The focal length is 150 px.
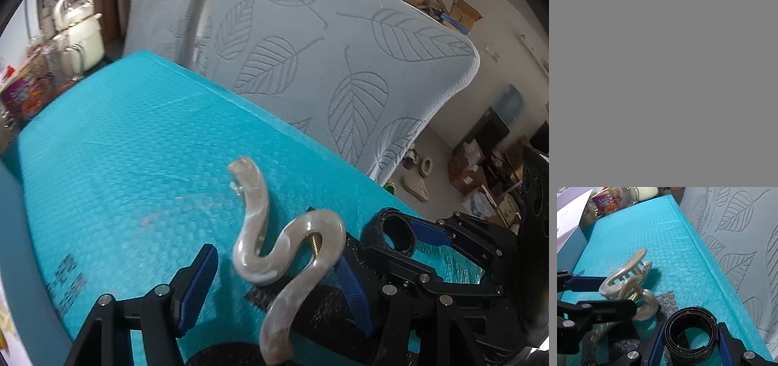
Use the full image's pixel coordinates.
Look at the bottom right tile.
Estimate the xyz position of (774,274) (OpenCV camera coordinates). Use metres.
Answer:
(0.173, -0.006, 0.202)

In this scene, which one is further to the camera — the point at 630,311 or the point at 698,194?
the point at 698,194

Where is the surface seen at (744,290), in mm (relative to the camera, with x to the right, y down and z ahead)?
(150, 25, 268)

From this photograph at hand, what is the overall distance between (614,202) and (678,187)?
3.557 m

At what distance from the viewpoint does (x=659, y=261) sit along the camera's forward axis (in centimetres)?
21.0

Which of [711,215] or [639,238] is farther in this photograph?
[711,215]

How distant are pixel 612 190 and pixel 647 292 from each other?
49.9 centimetres

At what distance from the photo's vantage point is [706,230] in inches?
16.10

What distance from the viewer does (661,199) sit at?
1.285 feet

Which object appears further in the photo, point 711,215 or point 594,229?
point 594,229

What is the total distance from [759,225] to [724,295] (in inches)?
7.22

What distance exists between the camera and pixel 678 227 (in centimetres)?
25.9

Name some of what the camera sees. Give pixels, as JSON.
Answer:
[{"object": "open white box", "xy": [565, 225]}, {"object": "black rolled strap", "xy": [692, 349]}]

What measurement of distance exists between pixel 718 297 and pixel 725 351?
0.227ft

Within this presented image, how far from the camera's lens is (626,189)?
0.446 metres

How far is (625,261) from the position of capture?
0.239 meters

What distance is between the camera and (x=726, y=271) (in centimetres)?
32.2

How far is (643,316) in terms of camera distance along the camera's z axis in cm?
14.6
